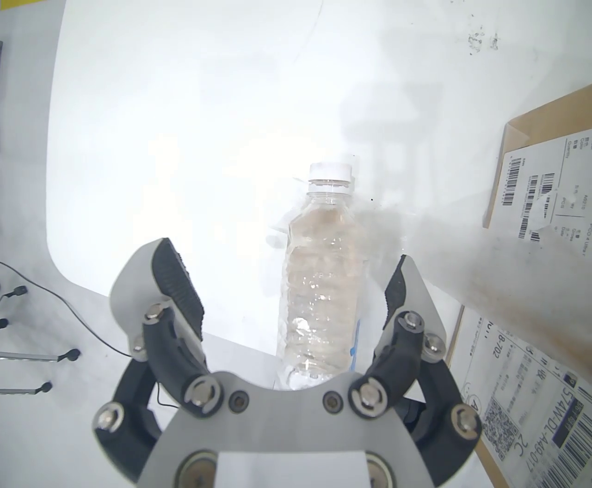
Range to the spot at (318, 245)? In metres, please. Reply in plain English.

From the lens, the spot at (318, 245) is about 0.147m away.

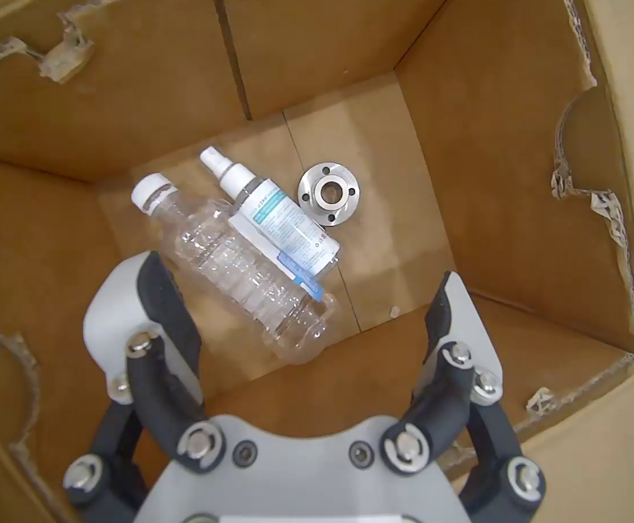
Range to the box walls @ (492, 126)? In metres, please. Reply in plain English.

From the lens, the box walls @ (492, 126) is about 0.189m away.

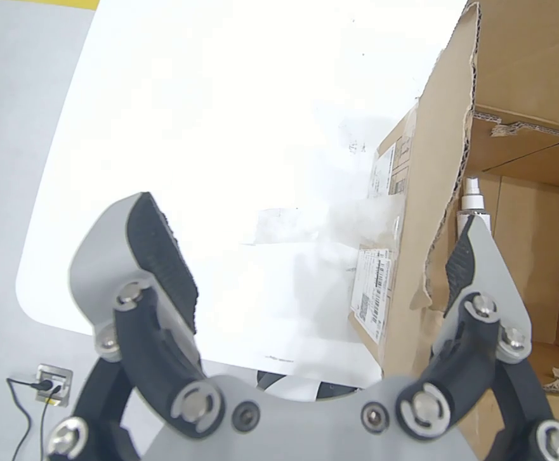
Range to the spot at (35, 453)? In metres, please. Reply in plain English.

From the lens, the spot at (35, 453) is about 1.028m away.

